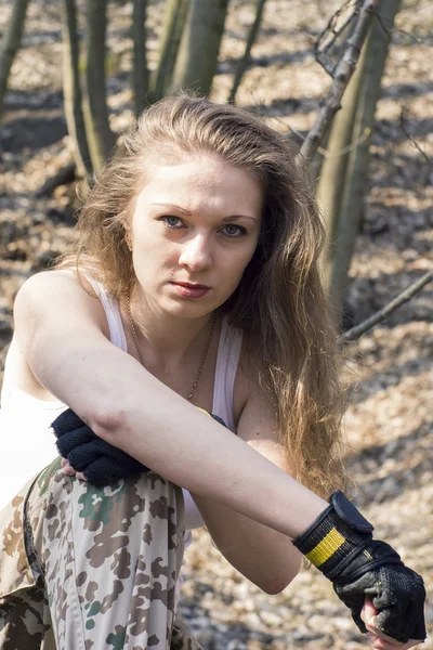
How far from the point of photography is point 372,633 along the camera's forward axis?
1.96 meters

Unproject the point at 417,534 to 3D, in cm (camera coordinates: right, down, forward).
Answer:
(108, 113, 462)

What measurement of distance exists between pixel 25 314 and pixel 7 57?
137 inches

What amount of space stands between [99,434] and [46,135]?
6107 mm

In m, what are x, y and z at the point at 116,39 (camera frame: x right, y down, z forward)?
(-1.06, -3.01, 9.02)

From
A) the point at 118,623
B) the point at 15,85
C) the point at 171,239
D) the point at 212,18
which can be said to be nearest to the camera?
the point at 118,623

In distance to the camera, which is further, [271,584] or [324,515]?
[271,584]

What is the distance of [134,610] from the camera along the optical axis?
6.25ft

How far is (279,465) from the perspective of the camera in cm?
238

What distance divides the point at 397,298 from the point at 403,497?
2431 millimetres

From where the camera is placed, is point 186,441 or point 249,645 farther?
point 249,645

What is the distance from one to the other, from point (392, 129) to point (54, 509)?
6901 mm

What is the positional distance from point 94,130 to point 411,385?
2.81 meters

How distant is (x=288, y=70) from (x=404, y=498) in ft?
16.9

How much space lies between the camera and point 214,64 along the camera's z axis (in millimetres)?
3783

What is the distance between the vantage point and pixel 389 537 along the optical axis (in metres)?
4.63

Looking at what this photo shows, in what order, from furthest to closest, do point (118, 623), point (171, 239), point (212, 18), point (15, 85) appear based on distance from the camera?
point (15, 85), point (212, 18), point (171, 239), point (118, 623)

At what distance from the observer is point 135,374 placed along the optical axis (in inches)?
81.0

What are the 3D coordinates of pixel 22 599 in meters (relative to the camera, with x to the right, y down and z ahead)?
(-0.49, 0.69, 2.14)

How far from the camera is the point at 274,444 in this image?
94.8 inches

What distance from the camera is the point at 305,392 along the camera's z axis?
2416 mm

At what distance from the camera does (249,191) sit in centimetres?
232
